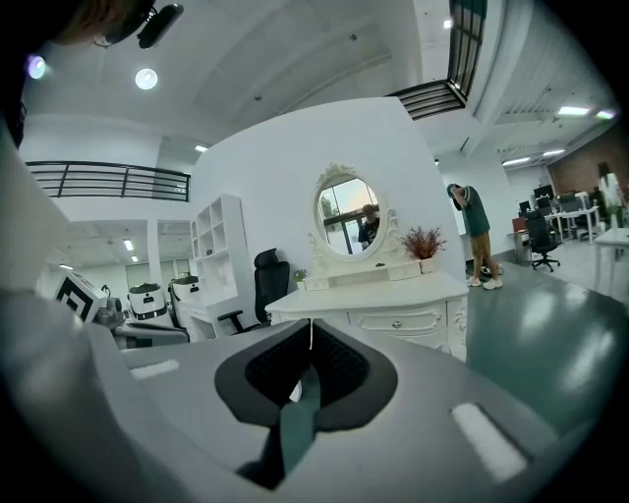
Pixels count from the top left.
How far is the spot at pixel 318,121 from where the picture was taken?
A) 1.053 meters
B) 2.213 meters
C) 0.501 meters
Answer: A)
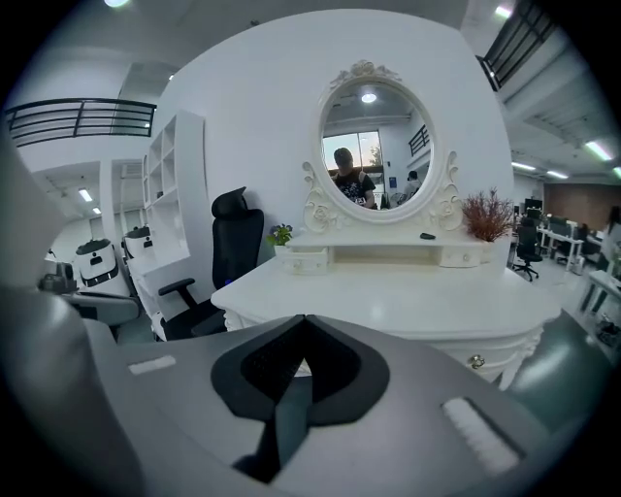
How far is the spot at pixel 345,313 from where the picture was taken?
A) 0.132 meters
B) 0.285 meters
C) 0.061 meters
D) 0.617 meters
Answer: B)
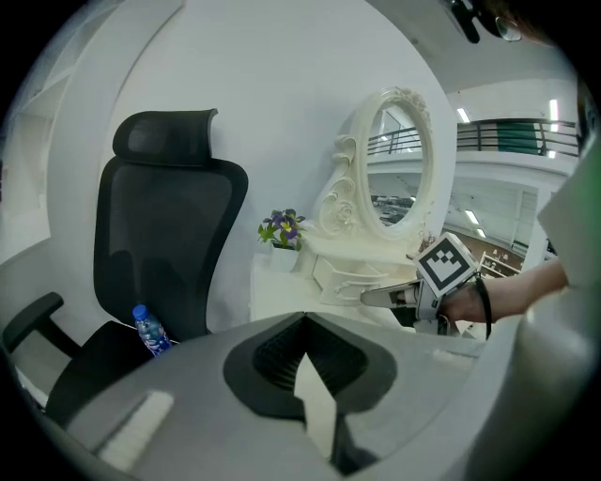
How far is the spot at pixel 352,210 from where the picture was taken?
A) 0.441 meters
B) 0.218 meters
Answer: A)
